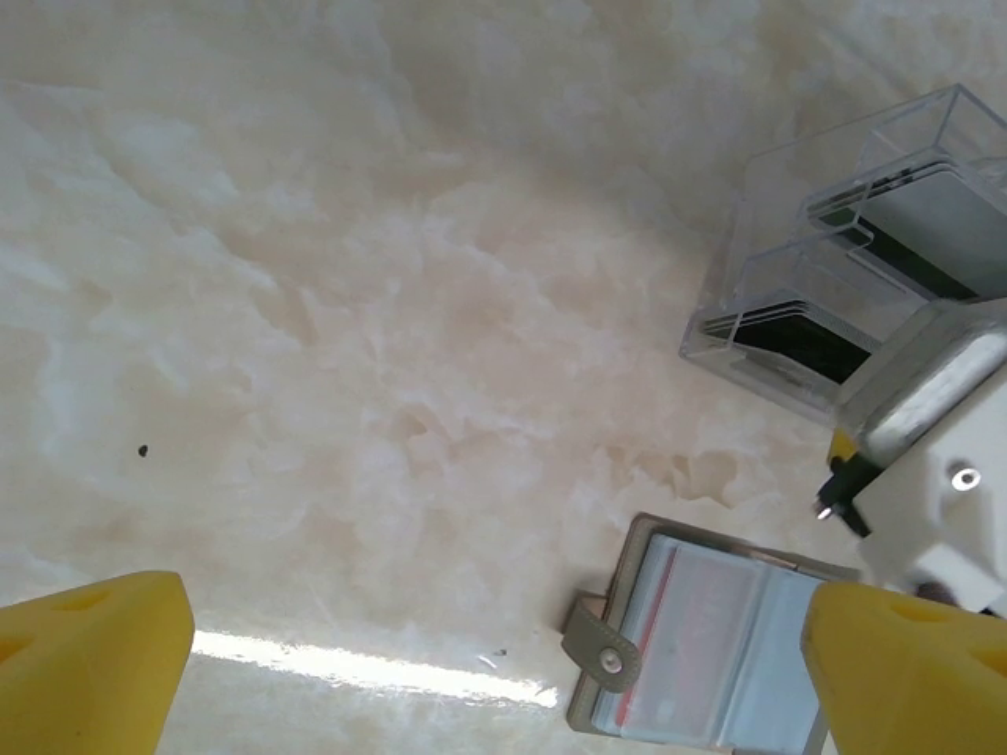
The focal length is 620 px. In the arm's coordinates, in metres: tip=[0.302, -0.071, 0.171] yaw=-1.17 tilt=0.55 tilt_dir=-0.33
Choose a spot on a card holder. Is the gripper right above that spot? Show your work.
Card holder: at (606, 656)
Where the gripper would land: (342, 448)
Offset right in the picture ≈ 0.107 m
Offset up in the picture ≈ -0.092 m
Picture right, in the arm's axes = (cos(yaw), sin(yaw)) = (cos(-1.17), sin(-1.17)) = (0.390, -0.921)
Picture up, in the arm's axes = (-sin(yaw), cos(yaw)) = (0.921, 0.390)
Move = offset right * picture right + offset up * picture up = 0.107 * (0.390, -0.921) + (-0.092) * (0.921, 0.390) = (-0.043, -0.134) m
New position = tip + move = (0.302, -0.071) + (-0.043, -0.134) = (0.259, -0.205) m
Distance to move = sqrt((-0.043)^2 + (-0.134)^2) = 0.141 m
Lined up (within 0.02 m)? 0.141 >= 0.02, so no
